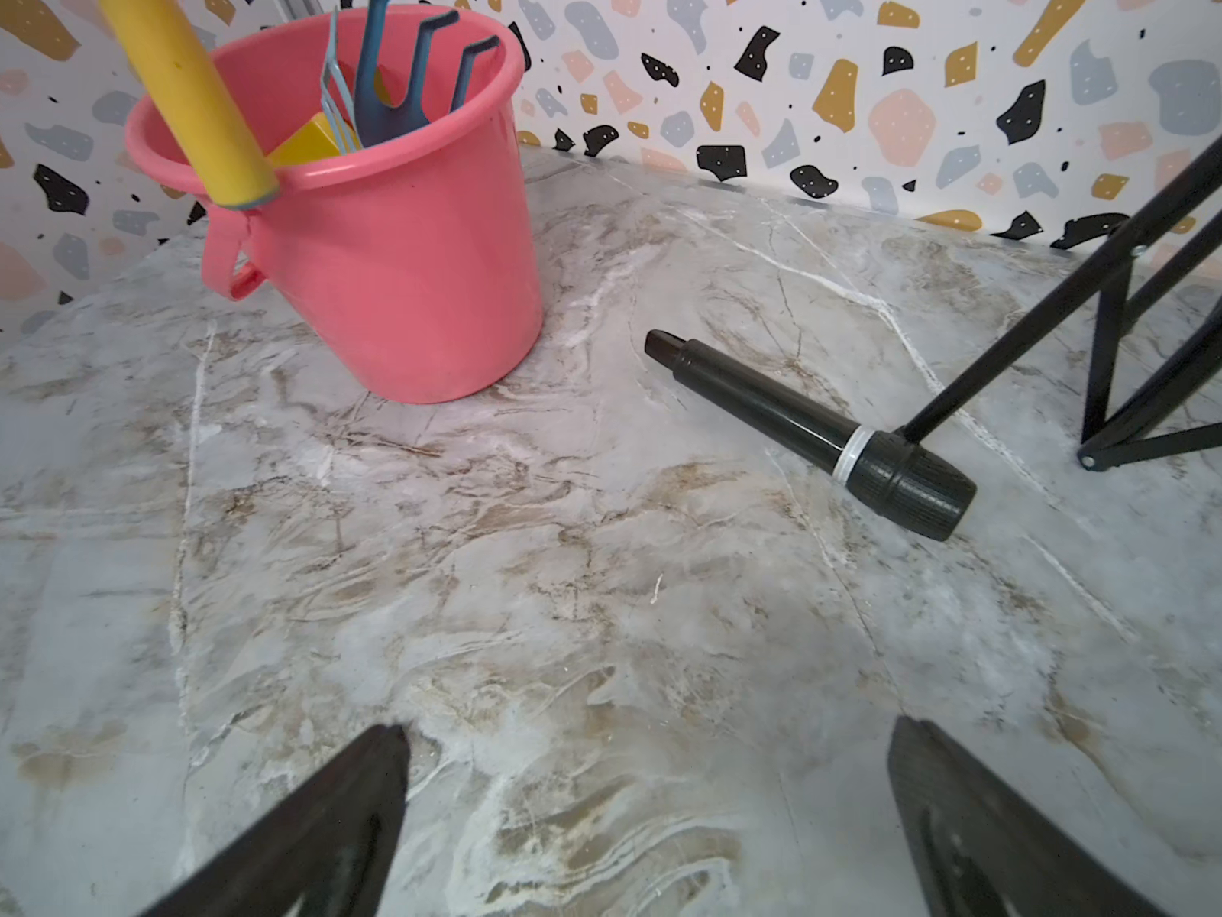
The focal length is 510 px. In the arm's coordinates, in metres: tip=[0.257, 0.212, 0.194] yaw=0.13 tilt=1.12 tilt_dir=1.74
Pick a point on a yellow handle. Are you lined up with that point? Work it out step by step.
Yellow handle: pixel (183, 84)
Spot straight below the gripper: (683, 828)
Error right in the image ≈ -0.175 m
Error up in the image ≈ 0.197 m
Image right, in the arm's axes = (cos(yaw), sin(yaw)) = (cos(0.13), sin(0.13)) = (0.992, 0.130)
Image up, in the arm's axes = (-sin(yaw), cos(yaw)) = (-0.130, 0.992)
Move = error right × image right + error up × image up = -0.175 × (0.992, 0.130) + 0.197 × (-0.130, 0.992) = (-0.199, 0.173) m
Goal = tip + move = (0.257, 0.212) + (-0.199, 0.173) = (0.058, 0.385) m
Distance to move = √((-0.199)² + 0.173²) = 0.264 m
Lined up (within 0.02 m)? 0.264 ≥ 0.02, so no
